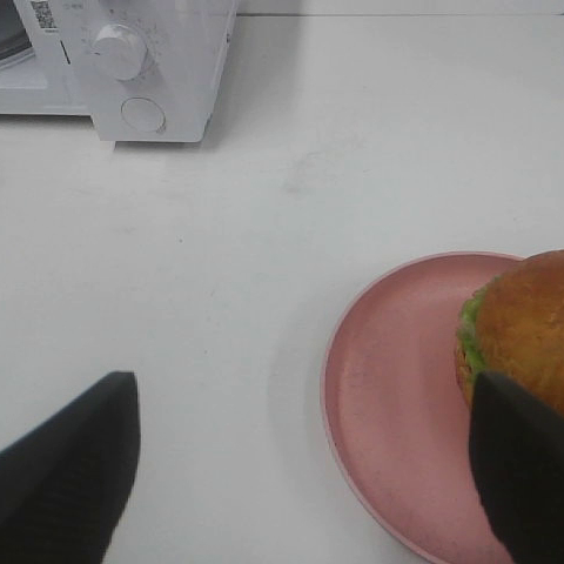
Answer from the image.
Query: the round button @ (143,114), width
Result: 35 mm
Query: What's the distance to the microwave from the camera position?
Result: 443 mm
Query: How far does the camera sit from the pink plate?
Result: 361 mm
